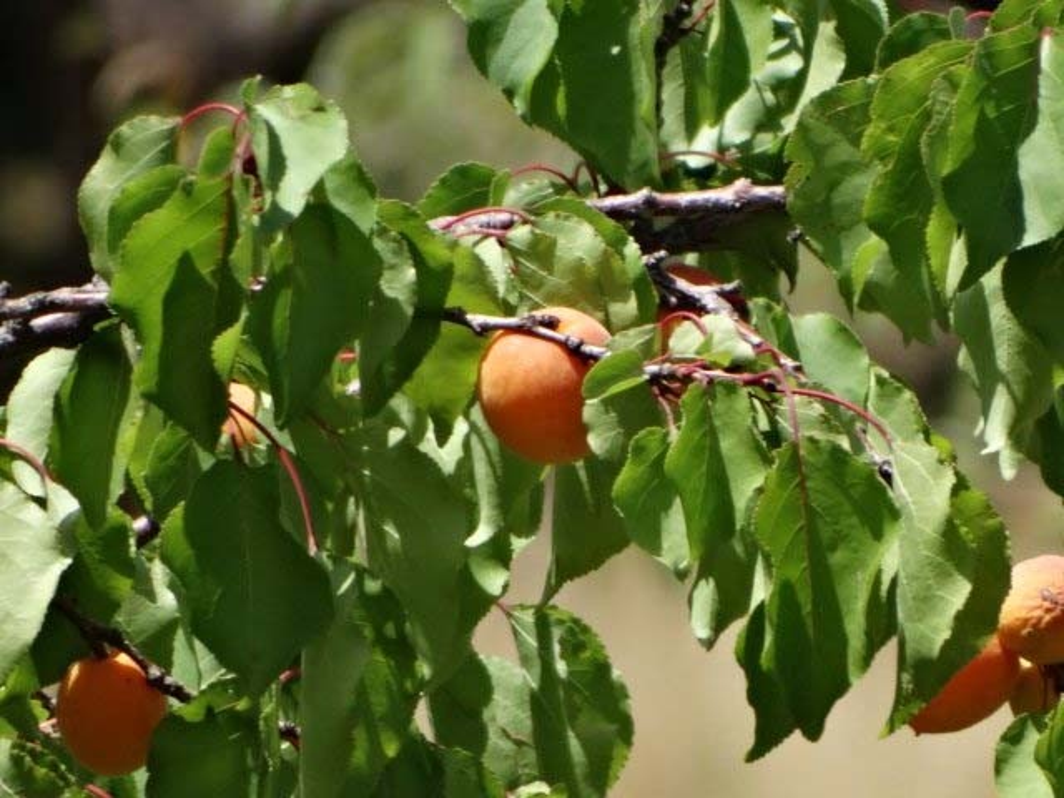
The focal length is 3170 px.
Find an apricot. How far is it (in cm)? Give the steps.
Position in the image: (539, 389)
Opposite edges: (529, 459), (551, 308)
Apparent size = sqrt((551 - 529)**2 + (459 - 308)**2) = 153 px
True size ~ 4.2 cm
Depth = focal length * true size / apparent size = 3170 * 4.2 / 153 = 87.0 cm
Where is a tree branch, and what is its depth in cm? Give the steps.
Position in the image: (122, 644)
Opposite edges: (52, 599), (190, 700)
Apparent size = sqrt((190 - 52)**2 + (700 - 599)**2) = 171 px
True size ~ 5.2 cm
Depth = focal length * true size / apparent size = 3170 * 5.2 / 171 = 96.4 cm
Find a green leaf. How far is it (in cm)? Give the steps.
Position in the image: (936, 556)
Opposite edges: (910, 393), (940, 689)
Apparent size = sqrt((940 - 910)**2 + (689 - 393)**2) = 298 px
True size ~ 7.9 cm
Depth = focal length * true size / apparent size = 3170 * 7.9 / 298 = 84.0 cm
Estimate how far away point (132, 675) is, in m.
0.975
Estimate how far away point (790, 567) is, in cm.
83.0
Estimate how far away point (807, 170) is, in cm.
93.3
